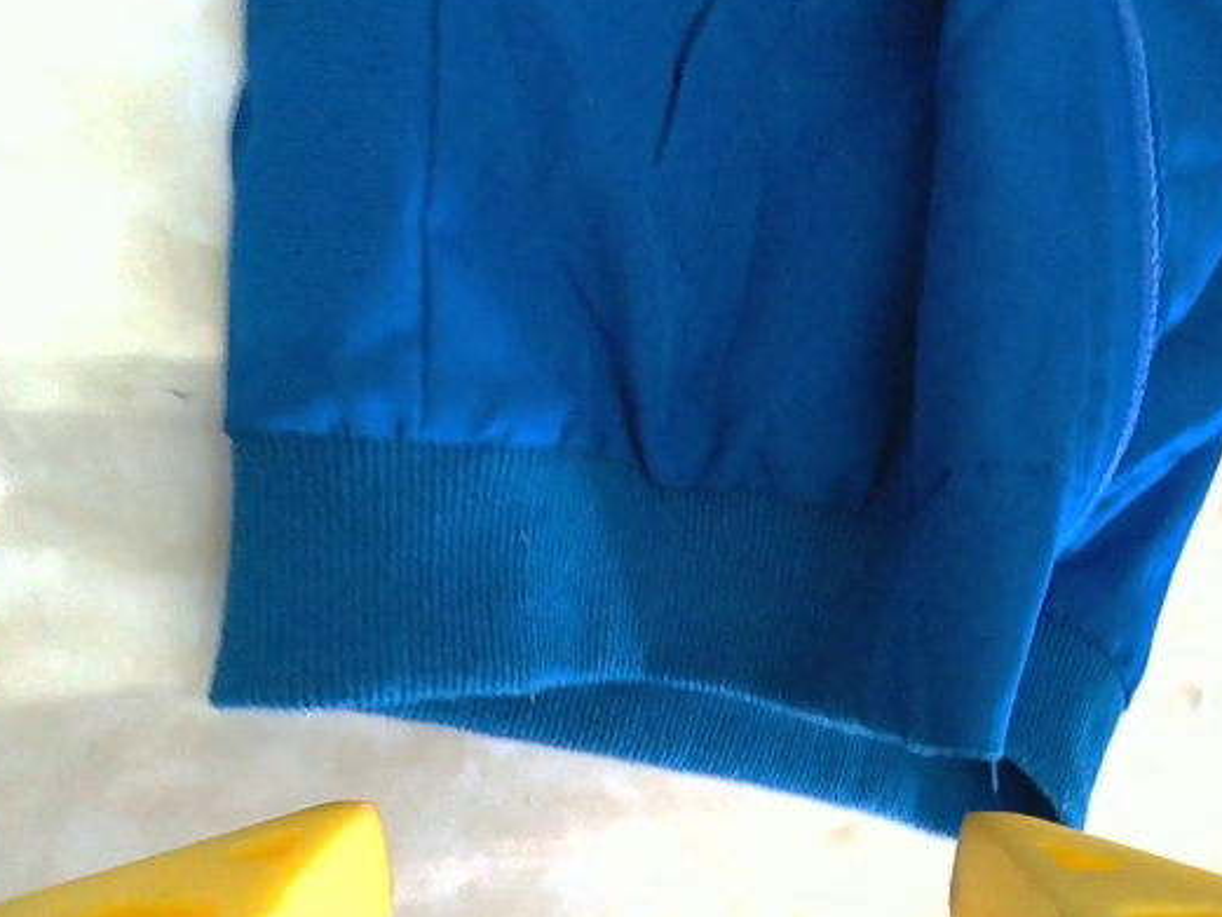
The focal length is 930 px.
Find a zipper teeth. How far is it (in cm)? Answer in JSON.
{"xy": [1136, 52], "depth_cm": 17.2}
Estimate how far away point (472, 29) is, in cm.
16.0
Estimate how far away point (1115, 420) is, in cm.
15.8
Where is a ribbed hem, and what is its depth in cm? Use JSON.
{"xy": [547, 599], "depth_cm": 16.7}
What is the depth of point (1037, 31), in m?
0.166
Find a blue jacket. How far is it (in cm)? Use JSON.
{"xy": [756, 341], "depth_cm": 18.2}
